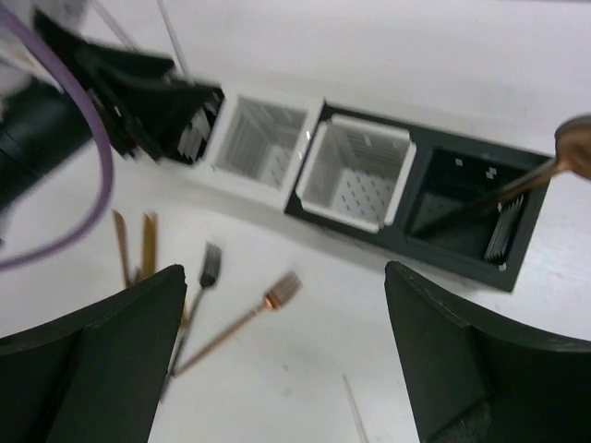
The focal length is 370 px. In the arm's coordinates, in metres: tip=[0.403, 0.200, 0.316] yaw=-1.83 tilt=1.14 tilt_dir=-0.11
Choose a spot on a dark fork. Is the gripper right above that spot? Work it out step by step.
Dark fork: pixel (210, 266)
Going straight down, the gripper lands at: (369, 298)
Error right in the image ≈ -0.202 m
Error up in the image ≈ 0.045 m
Image right, in the arm's axes = (cos(yaw), sin(yaw)) = (cos(-1.83), sin(-1.83)) = (-0.256, -0.967)
Image up, in the arm's axes = (-sin(yaw), cos(yaw)) = (0.967, -0.256)
Move = error right × image right + error up × image up = -0.202 × (-0.256, -0.967) + 0.045 × (0.967, -0.256) = (0.095, 0.184) m
New position = tip + move = (0.403, 0.200) + (0.095, 0.184) = (0.498, 0.384) m
Length of the move = √(0.095² + 0.184²) = 0.207 m
Lined up (within 0.02 m)? 0.207 ≥ 0.02, so no
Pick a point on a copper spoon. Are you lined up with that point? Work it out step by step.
Copper spoon: pixel (572, 147)
Going straight down, the gripper lands at: (369, 298)
Error right in the image ≈ 0.151 m
Error up in the image ≈ 0.081 m
Image right, in the arm's axes = (cos(yaw), sin(yaw)) = (cos(-1.83), sin(-1.83)) = (-0.256, -0.967)
Image up, in the arm's axes = (-sin(yaw), cos(yaw)) = (0.967, -0.256)
Move = error right × image right + error up × image up = 0.151 × (-0.256, -0.967) + 0.081 × (0.967, -0.256) = (0.040, -0.167) m
New position = tip + move = (0.403, 0.200) + (0.040, -0.167) = (0.443, 0.033) m
Length of the move = √(0.040² + (-0.167)²) = 0.172 m
Lined up (within 0.02 m)? 0.172 ≥ 0.02, so no
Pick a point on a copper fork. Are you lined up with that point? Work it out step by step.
Copper fork: pixel (270, 299)
Going straight down, the gripper lands at: (369, 298)
Error right in the image ≈ -0.119 m
Error up in the image ≈ 0.000 m
Image right, in the arm's axes = (cos(yaw), sin(yaw)) = (cos(-1.83), sin(-1.83)) = (-0.256, -0.967)
Image up, in the arm's axes = (-sin(yaw), cos(yaw)) = (0.967, -0.256)
Move = error right × image right + error up × image up = -0.119 × (-0.256, -0.967) + 0.000 × (0.967, -0.256) = (0.030, 0.115) m
New position = tip + move = (0.403, 0.200) + (0.030, 0.115) = (0.433, 0.315) m
Length of the move = √(0.030² + 0.115²) = 0.119 m
Lined up (within 0.02 m)? 0.119 ≥ 0.02, so no
